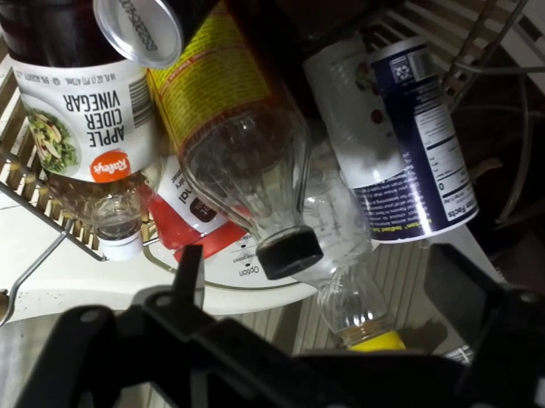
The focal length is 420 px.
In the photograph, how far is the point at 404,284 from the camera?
2.857 ft

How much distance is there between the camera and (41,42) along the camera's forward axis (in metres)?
0.187

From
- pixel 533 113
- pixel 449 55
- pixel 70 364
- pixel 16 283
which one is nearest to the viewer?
pixel 70 364

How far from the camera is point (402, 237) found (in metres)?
0.321

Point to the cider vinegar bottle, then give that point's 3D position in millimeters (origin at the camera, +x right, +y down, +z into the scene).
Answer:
[80,113], at (-98, -46, 206)

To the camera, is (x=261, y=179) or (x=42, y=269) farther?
(x=42, y=269)

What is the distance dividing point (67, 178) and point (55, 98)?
0.169 feet

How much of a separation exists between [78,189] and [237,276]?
27.2cm

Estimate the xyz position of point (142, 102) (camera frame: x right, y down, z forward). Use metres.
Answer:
(-0.072, -0.057, 0.226)

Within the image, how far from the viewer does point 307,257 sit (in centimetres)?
19.5

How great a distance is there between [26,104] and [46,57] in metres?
0.037

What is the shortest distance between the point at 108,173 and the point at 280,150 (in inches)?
3.95

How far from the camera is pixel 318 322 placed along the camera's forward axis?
77.5 centimetres

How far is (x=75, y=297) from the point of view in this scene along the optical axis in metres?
0.425

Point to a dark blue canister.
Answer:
[432,142]

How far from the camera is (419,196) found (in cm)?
30.8

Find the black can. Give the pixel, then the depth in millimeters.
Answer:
(151, 26), 173 millimeters

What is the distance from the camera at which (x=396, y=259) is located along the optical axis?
89.3cm

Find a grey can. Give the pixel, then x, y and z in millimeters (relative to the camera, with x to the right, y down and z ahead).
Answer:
[353,113], at (51, -57, 269)

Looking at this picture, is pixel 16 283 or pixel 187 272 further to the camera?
pixel 16 283

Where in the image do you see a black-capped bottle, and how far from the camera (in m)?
[237,135], 0.197 m

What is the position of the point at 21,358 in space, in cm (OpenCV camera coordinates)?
(-40.0, 24.7, 63.4)
